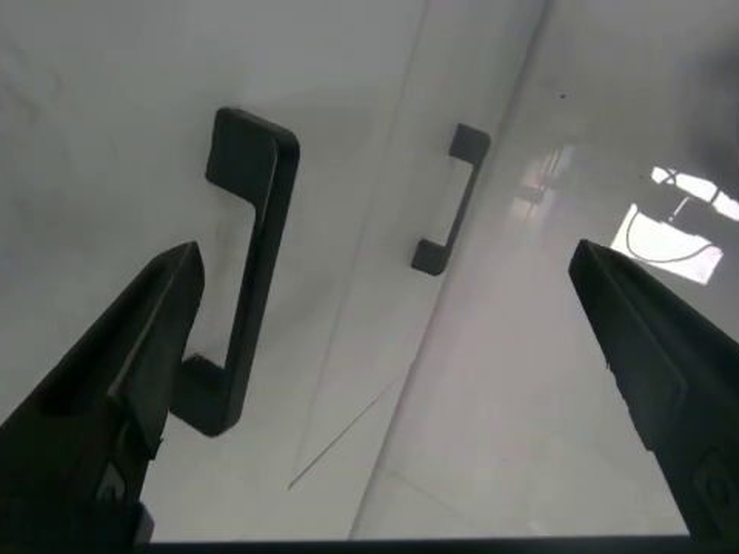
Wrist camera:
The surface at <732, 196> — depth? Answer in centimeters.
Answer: It's roughly 40.6 cm from the lens.
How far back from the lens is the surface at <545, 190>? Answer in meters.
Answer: About 0.465 m.
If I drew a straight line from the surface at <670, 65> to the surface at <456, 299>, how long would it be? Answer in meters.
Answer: Approximately 0.269 m.
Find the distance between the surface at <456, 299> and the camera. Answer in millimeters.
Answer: Estimated at 519 mm.
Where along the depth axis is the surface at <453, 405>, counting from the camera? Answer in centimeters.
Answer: About 53.9 cm.
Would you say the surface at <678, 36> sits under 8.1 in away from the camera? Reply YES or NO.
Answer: NO.
